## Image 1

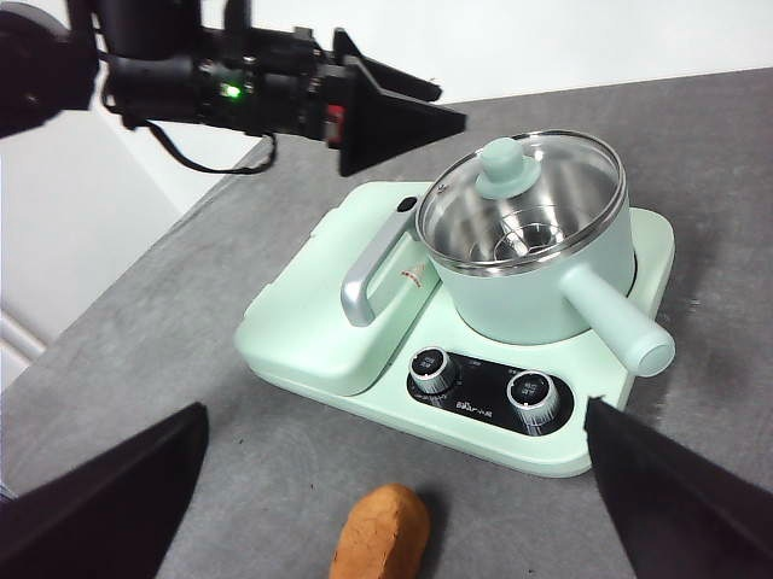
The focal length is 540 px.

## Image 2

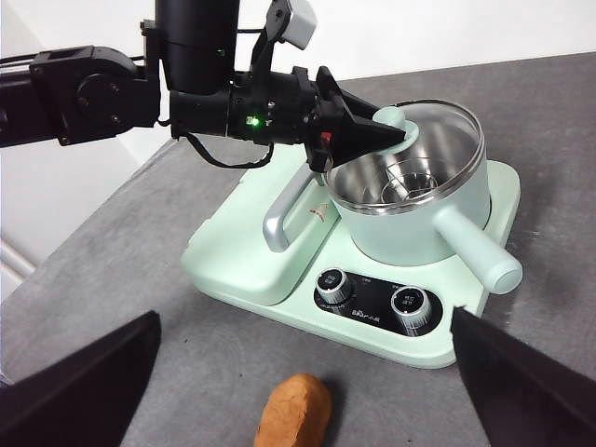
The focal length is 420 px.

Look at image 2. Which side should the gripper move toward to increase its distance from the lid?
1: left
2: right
1
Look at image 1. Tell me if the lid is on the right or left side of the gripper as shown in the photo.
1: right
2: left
1
